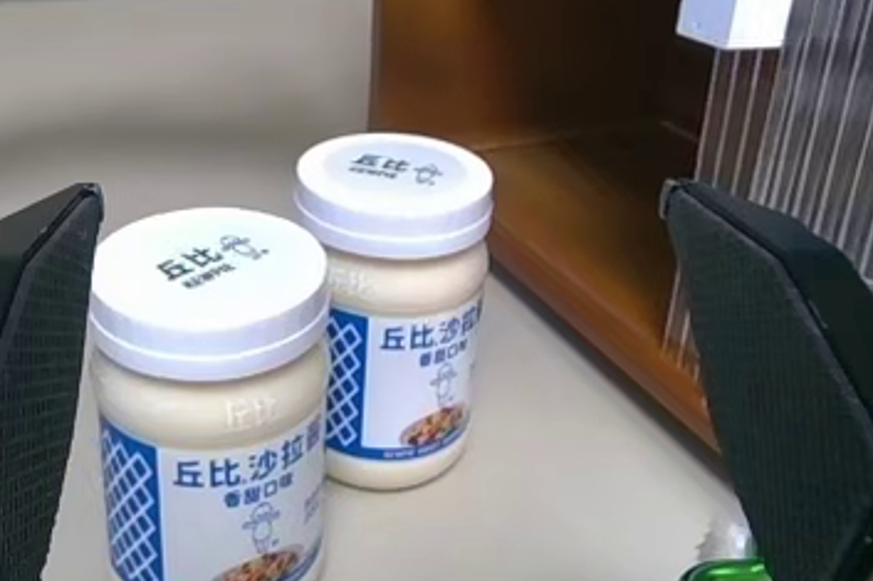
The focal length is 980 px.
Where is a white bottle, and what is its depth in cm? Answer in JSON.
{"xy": [399, 208], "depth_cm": 24.7}
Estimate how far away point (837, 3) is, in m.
0.223
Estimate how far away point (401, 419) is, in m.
0.265
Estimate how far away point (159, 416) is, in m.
0.205
